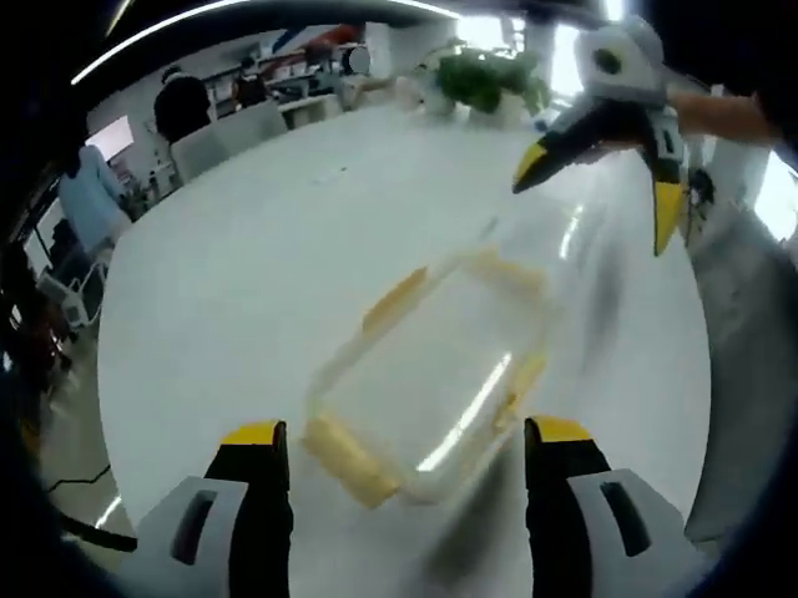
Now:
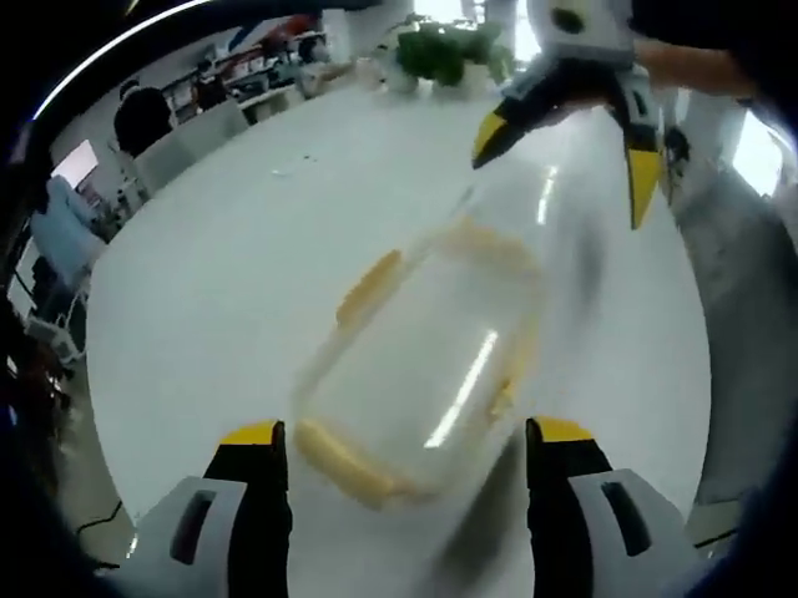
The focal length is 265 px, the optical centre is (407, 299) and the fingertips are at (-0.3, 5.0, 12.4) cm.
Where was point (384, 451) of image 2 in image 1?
[393, 452]
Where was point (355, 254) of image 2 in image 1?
[384, 266]
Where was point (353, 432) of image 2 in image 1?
[364, 433]
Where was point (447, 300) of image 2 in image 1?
[466, 319]
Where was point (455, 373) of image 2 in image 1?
[466, 389]
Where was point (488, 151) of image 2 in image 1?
[529, 176]
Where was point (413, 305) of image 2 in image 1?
[434, 320]
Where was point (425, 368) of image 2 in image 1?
[440, 380]
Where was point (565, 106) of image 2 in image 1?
[602, 146]
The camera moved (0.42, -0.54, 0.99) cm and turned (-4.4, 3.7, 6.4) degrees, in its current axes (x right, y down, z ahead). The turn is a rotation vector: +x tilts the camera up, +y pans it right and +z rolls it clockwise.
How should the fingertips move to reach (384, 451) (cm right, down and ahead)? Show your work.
Match in image 1: (393, 452)
Lens distortion: large, but it mostly cancels out here
Without the rotation = (393, 452) rotated by (4.4, -3.7, -6.4) degrees = (392, 428)
Disparity in y = 428 − 451 = -23 px
Pixels from centre = 428 − 299 = 129 px
Depth = (focal length × move down − pixels from centre × move ahead) ÷ disparity = (265 × (-0.54) − 129 × 0.99) ÷ (-23) = (-143.1 − 127.71) ÷ (-23) = -270.81 ÷ (-23) = 11.8 cm
Right of the camera ≈ -1.2 cm
Down from the camera ≈ 7.7 cm
From the fingertips = (right, down, depth) − fingertips = (-1.2, 7.7, 11.8) − (-0.3, 5.0, 12.4) = (-0.9, 2.7, -0.6) cm
Between the fingers? no
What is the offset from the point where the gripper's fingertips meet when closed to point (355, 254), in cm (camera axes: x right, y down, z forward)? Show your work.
Match in image 1: (384, 266)
Lens distortion: small
Without the rotation = (384, 266) rotated by (4.4, -3.7, -6.4) degrees = (361, 249)
Disparity in x = 361 − 355 = 6 px, too small to triangulate
Estimated depth ≈ 21.4 cm
Right of the camera = (x − centre x) × depth ÷ focal length = (355 − 407) × 21.4 ÷ 265 = -4.2 cm
Down from the camera = (y − centre y) × depth ÷ focal length = (254 − 299) × 21.4 ÷ 265 = -3.6 cm
From the fingertips = (right, down, depth) − fingertips = (-4.2, -3.6, 21.4) − (-0.3, 5.0, 12.4) = (-3.9, -8.6, 9.0) cm
Between the fingers? no
